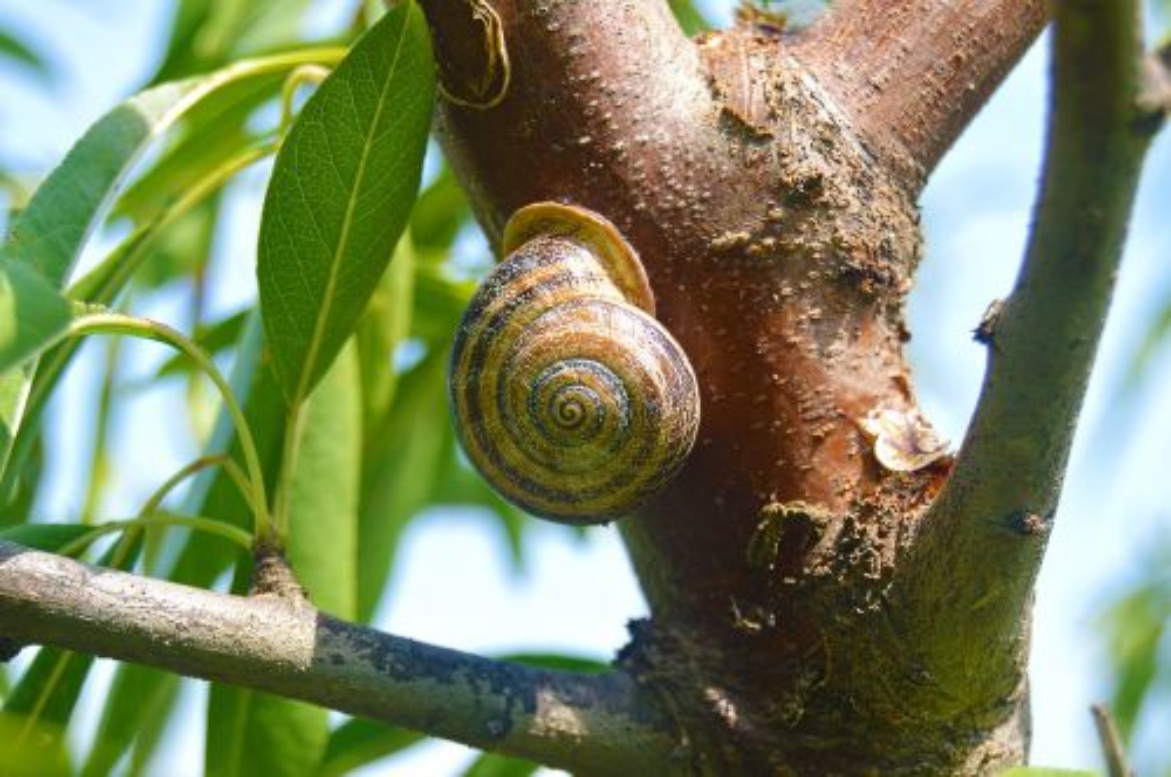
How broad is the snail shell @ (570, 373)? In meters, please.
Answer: roughly 0.024 m
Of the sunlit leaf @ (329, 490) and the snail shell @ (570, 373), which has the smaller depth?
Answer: the snail shell
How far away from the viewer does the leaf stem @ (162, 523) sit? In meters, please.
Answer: roughly 0.246 m
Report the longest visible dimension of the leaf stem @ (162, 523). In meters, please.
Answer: roughly 0.019 m
